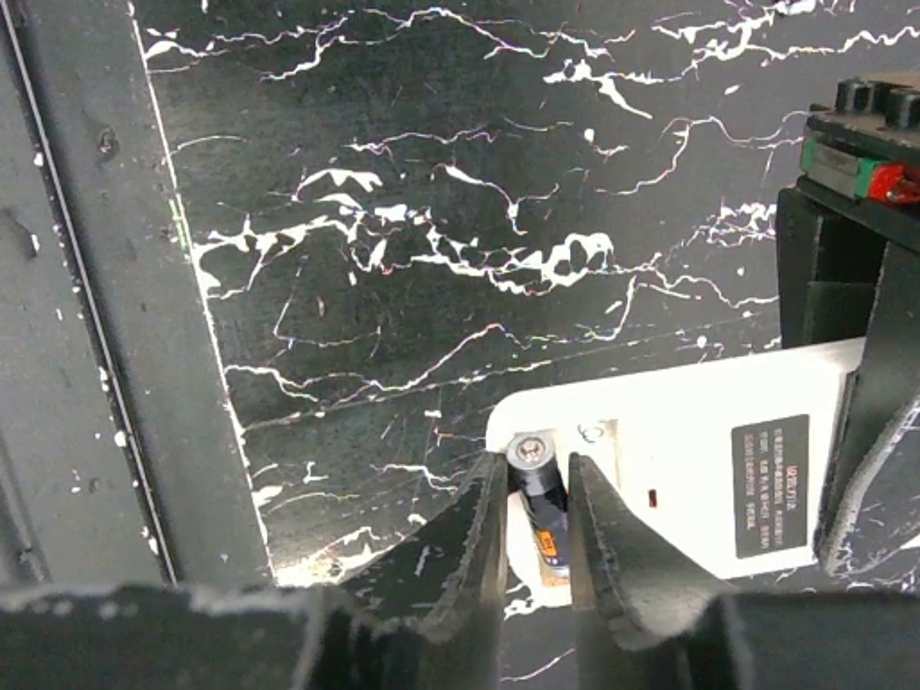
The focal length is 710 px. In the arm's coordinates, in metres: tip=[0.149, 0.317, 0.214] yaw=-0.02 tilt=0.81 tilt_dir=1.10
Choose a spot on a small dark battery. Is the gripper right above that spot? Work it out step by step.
Small dark battery: at (533, 465)
Going straight down, the gripper lands at: (538, 470)
Error right in the picture ≈ -0.004 m
Error up in the picture ≈ 0.004 m
Picture right, in the arm's axes = (cos(yaw), sin(yaw)) = (cos(-0.02), sin(-0.02)) = (1.000, -0.020)
Picture up, in the arm's axes = (-sin(yaw), cos(yaw)) = (0.020, 1.000)
Move = error right × picture right + error up × picture up = -0.004 × (1.000, -0.020) + 0.004 × (0.020, 1.000) = (-0.004, 0.004) m
Target = tip + move = (0.149, 0.317) + (-0.004, 0.004) = (0.145, 0.321) m
Distance to move = √((-0.004)² + 0.004²) = 0.006 m
Lined up (within 0.02 m)? 0.006 < 0.02, so yes
